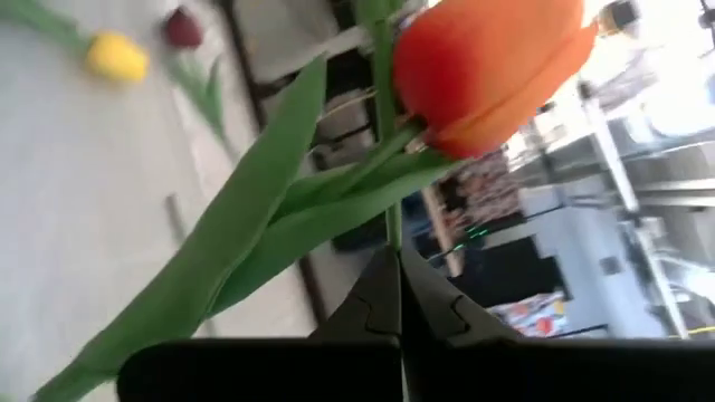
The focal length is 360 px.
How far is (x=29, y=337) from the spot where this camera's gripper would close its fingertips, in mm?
238

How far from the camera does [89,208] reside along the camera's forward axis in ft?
0.889

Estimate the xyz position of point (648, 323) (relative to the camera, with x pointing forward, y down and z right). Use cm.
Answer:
(349.2, 117.7, 281.7)

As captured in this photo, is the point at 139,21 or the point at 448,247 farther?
the point at 448,247

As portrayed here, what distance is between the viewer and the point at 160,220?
1.077 feet

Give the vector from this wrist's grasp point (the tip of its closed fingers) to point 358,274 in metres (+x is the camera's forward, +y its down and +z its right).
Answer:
(3.052, 0.602, -0.041)

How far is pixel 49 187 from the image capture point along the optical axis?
0.818 feet

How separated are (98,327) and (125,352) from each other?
198mm

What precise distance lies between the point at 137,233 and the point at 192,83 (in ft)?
0.741

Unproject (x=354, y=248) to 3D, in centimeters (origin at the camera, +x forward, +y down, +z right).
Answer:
(283.9, 35.4, -5.4)

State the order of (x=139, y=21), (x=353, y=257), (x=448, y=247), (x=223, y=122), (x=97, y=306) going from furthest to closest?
(x=353, y=257) > (x=448, y=247) > (x=223, y=122) > (x=139, y=21) > (x=97, y=306)

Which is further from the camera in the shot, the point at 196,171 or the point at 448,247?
the point at 448,247

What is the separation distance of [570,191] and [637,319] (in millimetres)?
1415

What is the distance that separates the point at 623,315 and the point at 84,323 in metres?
4.483

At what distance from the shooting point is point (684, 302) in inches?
133.04

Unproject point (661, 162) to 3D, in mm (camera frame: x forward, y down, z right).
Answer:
(3213, -371, 2713)

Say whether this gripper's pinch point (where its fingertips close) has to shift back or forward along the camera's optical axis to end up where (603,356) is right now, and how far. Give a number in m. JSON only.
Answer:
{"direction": "back", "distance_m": 0.076}

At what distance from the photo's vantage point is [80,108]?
0.957 ft

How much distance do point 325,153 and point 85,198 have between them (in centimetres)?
313.4

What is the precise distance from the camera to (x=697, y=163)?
300.3cm

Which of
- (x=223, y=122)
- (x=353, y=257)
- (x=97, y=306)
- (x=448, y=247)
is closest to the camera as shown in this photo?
(x=97, y=306)

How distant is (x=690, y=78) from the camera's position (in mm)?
2761

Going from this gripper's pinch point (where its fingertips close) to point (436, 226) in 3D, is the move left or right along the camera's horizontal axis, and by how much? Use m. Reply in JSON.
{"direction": "right", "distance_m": 0.539}

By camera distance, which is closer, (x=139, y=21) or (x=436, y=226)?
(x=139, y=21)

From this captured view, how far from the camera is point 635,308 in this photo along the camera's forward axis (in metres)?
3.528

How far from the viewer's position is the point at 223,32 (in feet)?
1.846

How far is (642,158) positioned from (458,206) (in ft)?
6.016
